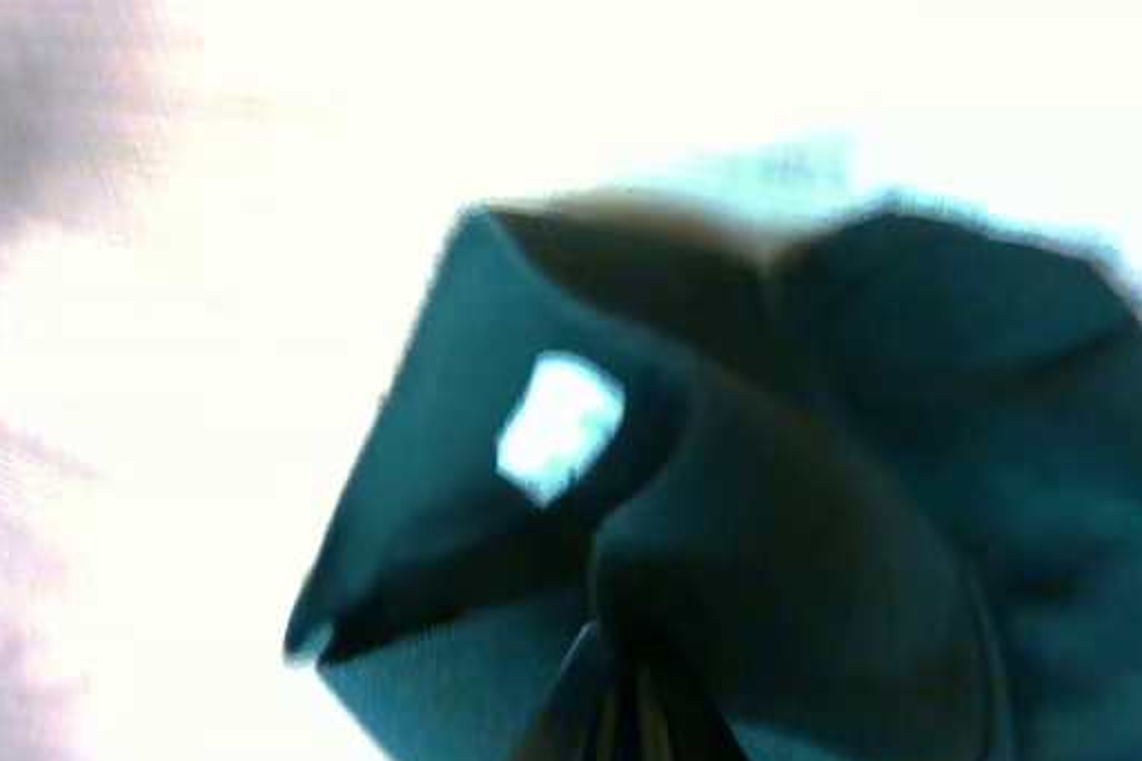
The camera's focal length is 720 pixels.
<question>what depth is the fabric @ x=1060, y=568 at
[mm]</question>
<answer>172 mm</answer>
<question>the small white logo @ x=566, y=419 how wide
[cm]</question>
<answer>2.7 cm</answer>
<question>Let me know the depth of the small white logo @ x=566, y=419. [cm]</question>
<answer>19.1 cm</answer>
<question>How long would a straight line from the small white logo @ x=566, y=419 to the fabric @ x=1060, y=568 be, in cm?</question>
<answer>12.7 cm</answer>
